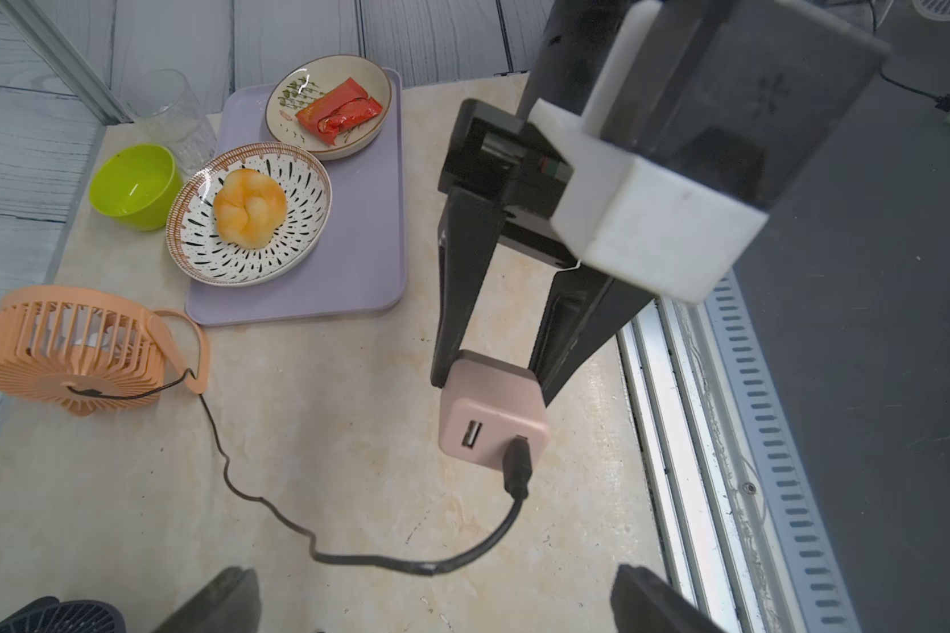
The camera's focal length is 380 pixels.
[request] If the hand sits mid-frame, which side of it, right or left, has less room to spare because of the green bowl at column 139, row 181?
A) left
B) right
[reply] A
[request] Which vertical edge of the picture, right or left, is furthest from the green bowl at column 139, row 181?
A) left
B) right
[reply] B
